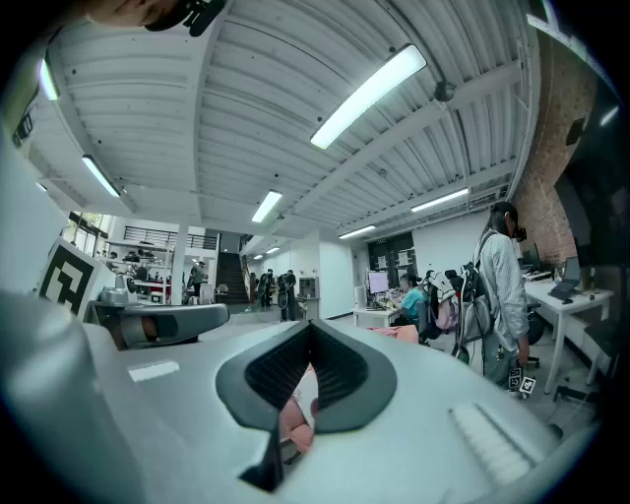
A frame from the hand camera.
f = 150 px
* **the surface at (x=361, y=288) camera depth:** 213 cm
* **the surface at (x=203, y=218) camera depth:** 351 cm
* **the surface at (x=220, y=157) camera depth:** 174 cm
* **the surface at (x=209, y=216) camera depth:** 352 cm
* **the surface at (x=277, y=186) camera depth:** 257 cm
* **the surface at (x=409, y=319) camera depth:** 167 cm
